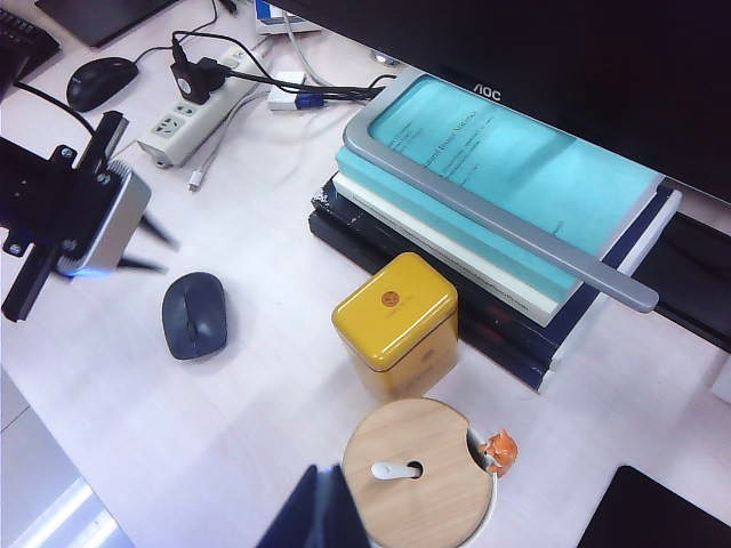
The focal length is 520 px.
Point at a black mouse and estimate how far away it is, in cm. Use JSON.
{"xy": [194, 305], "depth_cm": 51.9}
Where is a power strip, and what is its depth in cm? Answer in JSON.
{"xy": [181, 130], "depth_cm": 64.7}
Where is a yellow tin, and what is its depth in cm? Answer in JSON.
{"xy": [396, 322], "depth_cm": 36.6}
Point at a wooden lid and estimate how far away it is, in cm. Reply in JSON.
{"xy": [432, 510], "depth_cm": 34.8}
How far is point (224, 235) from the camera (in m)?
0.60
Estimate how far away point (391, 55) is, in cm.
43.9
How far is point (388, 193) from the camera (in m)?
0.49
